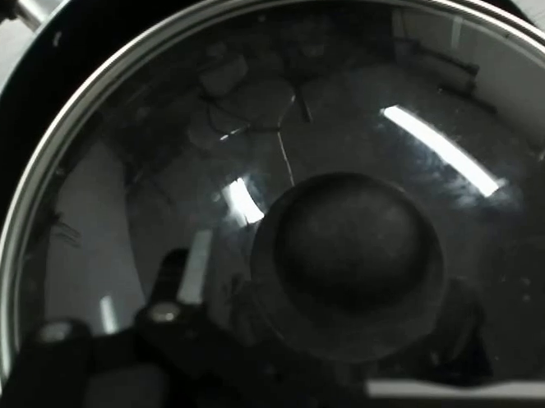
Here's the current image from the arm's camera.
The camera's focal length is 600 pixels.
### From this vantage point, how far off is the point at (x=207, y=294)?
5.0in.

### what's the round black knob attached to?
It's on top of the glass lid.

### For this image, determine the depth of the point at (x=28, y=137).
8.8in.

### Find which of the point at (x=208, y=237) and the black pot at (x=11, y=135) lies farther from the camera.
The black pot at (x=11, y=135).

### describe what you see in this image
A close view from above of a dark pan covered by a clear glass lid with a metal rim and a black knob, with dark gripper parts at the bottom edge.

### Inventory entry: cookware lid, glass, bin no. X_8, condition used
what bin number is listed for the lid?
Bin X_8

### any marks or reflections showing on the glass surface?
Yes, there are bright white streaks of reflected light on it.

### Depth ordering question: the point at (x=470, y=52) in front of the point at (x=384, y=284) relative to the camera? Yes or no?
No.

